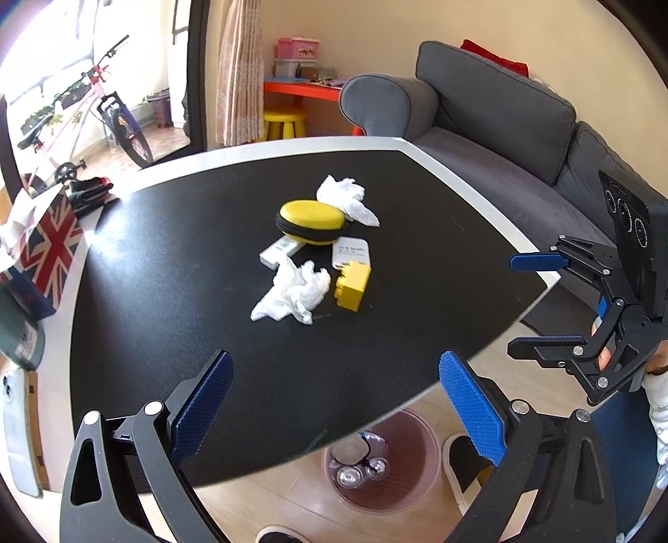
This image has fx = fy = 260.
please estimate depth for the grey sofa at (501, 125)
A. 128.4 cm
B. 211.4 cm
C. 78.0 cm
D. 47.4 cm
C.
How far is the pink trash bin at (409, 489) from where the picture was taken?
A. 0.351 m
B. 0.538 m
A.
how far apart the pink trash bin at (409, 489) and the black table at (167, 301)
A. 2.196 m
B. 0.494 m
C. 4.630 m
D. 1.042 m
B.
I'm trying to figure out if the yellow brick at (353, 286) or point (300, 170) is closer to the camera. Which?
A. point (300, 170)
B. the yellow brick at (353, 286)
B.
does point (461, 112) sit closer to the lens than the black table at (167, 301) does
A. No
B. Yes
A.
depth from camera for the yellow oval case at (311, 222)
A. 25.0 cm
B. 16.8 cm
A.
